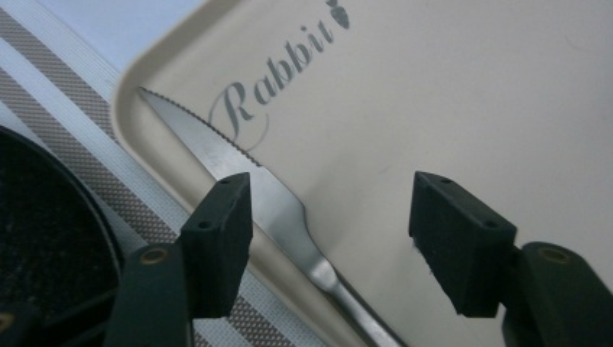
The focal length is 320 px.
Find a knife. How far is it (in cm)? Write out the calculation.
Pixel: (226, 161)
Endpoints: (261, 226), (294, 196)
Apparent size = sqrt((294 - 261)^2 + (226 - 196)^2) = 45 px
Actual size ≈ 2.0 cm
Depth = focal length * actual size / apparent size = 320 * 2.0 / 45 = 14.2 cm
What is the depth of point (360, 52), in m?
0.165
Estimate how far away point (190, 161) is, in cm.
14.7
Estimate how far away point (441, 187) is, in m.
0.089
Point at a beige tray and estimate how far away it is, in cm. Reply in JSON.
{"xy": [456, 90], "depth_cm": 16.2}
